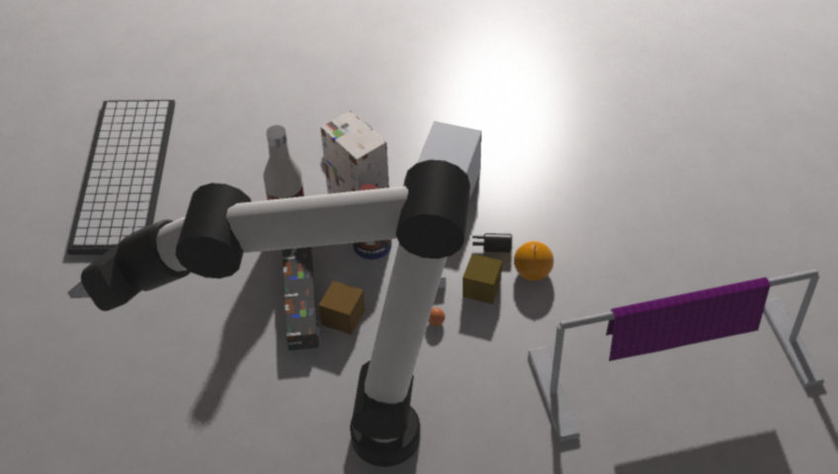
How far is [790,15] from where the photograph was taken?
93.83 inches

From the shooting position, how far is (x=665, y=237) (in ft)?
6.633

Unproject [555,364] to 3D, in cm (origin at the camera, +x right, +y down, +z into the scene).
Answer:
(19.6, 18.3, 175.7)

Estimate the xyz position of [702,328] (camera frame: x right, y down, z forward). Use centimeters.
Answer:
(40.6, 13.1, 176.4)

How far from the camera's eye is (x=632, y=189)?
2.093 meters

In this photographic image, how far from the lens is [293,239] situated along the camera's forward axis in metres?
1.404

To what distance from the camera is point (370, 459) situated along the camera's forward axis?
5.713 feet

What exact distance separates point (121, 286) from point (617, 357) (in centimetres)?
71.3

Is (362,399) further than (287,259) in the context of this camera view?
No

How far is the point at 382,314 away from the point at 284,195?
45.2cm

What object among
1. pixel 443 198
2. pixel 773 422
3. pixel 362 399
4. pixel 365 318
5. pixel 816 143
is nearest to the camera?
pixel 443 198

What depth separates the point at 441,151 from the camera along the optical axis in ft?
6.656

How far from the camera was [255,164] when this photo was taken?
84.52 inches

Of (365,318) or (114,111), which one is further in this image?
(114,111)

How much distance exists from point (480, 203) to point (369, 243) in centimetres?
22.3

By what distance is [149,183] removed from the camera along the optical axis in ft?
6.885

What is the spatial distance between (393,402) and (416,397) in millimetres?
170

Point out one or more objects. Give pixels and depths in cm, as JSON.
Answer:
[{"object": "plug", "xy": [495, 242], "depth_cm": 198.4}, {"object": "box", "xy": [299, 298], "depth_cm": 190.6}]
